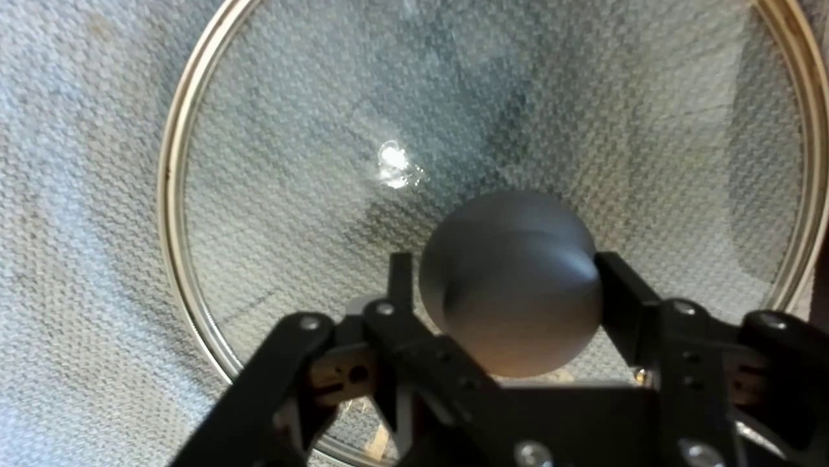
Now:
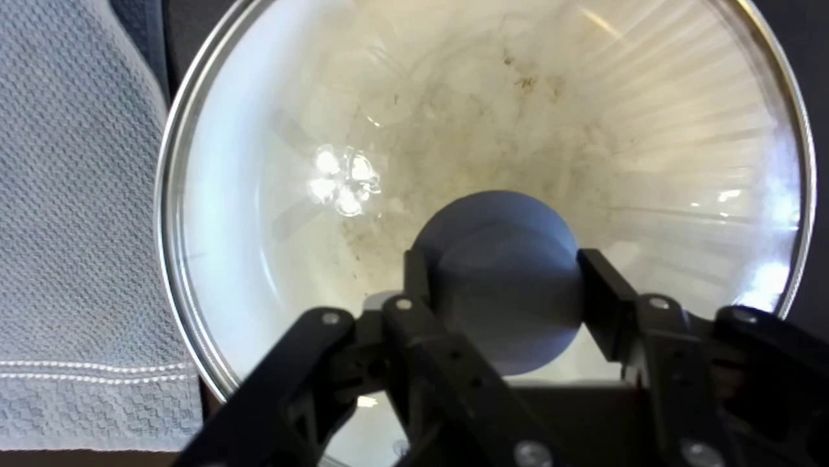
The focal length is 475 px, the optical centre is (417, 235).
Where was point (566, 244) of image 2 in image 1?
moved
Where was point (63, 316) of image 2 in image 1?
hidden
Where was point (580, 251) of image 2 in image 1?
moved
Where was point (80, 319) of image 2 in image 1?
hidden
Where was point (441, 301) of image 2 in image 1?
moved
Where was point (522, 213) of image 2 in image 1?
moved
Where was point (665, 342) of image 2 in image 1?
on the gripper
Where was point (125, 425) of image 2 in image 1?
out of view
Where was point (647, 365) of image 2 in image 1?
on the gripper
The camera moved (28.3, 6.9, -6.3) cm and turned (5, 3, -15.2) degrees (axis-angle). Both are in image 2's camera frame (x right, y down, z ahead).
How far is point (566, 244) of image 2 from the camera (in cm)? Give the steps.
In image 1: it moved, so can't triangulate
Depth by eye ≈ 15.4 cm
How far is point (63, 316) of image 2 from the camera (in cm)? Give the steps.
In image 1: hidden, so can't triangulate
Depth by eye ≈ 28.7 cm
